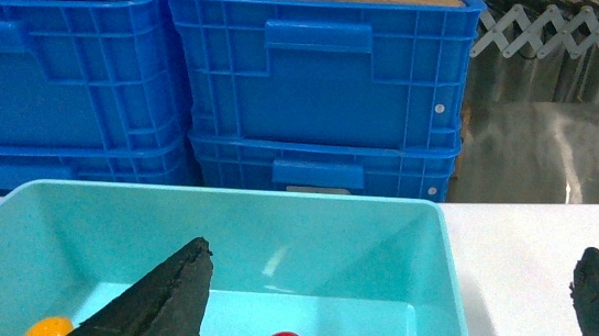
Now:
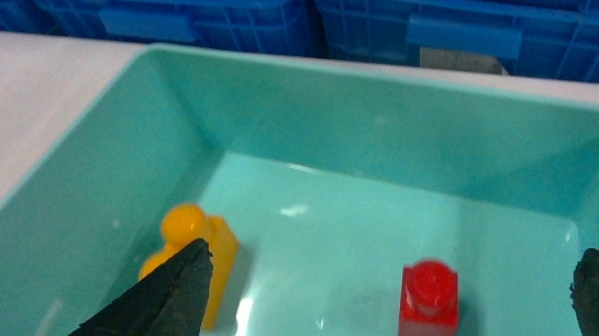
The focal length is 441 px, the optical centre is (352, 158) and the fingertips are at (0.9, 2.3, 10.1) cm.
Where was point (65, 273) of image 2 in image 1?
out of view
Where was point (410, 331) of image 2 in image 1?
out of view
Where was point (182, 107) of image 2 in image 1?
[58, 237]
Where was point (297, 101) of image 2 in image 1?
[169, 219]
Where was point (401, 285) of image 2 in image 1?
out of view
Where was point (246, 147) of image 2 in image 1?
[120, 274]
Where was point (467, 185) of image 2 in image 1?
[321, 283]
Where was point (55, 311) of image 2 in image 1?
out of view
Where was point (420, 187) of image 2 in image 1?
[283, 291]
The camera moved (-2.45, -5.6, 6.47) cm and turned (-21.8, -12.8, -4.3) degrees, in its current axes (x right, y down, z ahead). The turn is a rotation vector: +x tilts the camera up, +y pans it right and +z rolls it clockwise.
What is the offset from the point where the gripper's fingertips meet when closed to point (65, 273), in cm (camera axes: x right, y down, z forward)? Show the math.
Match in image 1: out of view, so can't triangulate
Depth by eye ≈ 25.5 cm
Right of the camera ≈ -16.7 cm
Down from the camera ≈ 6.8 cm
Offset = (right, down, depth) − fingertips = (-16.7, 6.8, 25.5) − (0.9, 2.3, 10.1) = (-17.6, 4.5, 15.4) cm
Between the fingers? no
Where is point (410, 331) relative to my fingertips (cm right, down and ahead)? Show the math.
Match in image 1: out of view, so can't triangulate
Depth by eye ≈ 24.5 cm
Right of the camera = (x − centre x) × depth / focal length = (410 − 352) × 24.5 / 441 = 3.2 cm
Down from the camera = (y − centre y) × depth / focal length = (331 − 158) × 24.5 / 441 = 9.6 cm
Offset = (right, down, depth) − fingertips = (3.2, 9.6, 24.5) − (0.9, 2.3, 10.1) = (2.3, 7.3, 14.4) cm
Between the fingers? no
